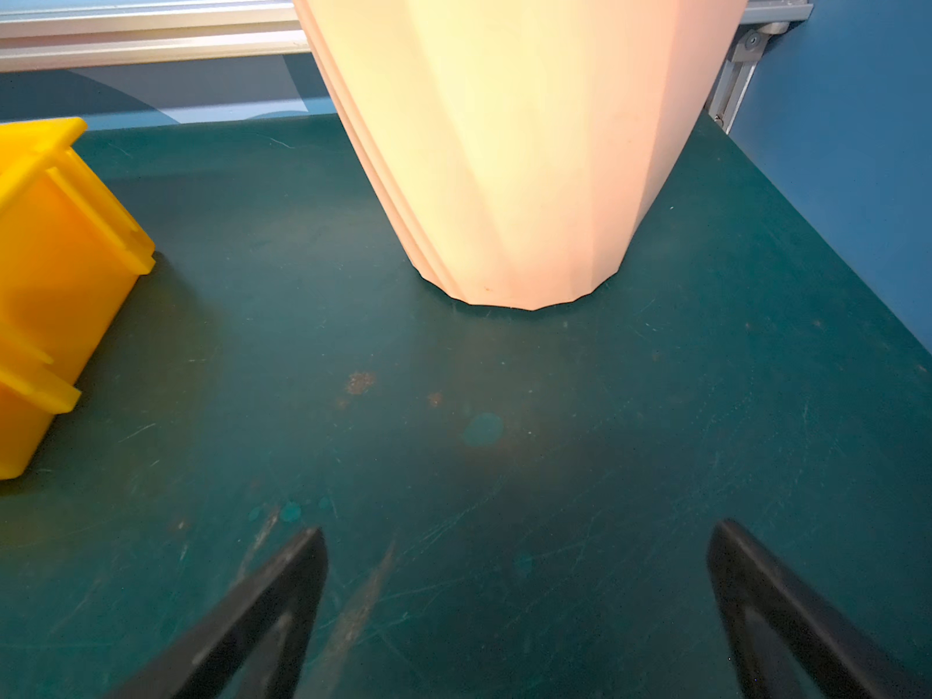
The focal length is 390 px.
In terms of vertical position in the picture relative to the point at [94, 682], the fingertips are further up.
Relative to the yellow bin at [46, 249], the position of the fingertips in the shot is lower.
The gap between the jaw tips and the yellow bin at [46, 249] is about 26.4 cm.
